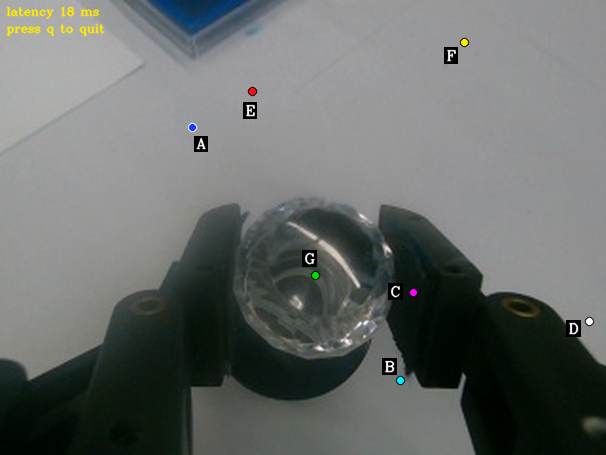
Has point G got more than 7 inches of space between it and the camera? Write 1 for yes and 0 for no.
0
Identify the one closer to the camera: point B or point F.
Point B.
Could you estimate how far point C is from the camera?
3.4 inches.
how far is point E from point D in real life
7.4 inches.
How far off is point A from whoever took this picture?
7.7 inches.
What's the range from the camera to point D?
7.4 inches.
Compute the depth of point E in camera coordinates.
8.3 inches.
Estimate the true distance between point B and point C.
3.7 inches.
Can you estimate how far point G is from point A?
5.2 inches.
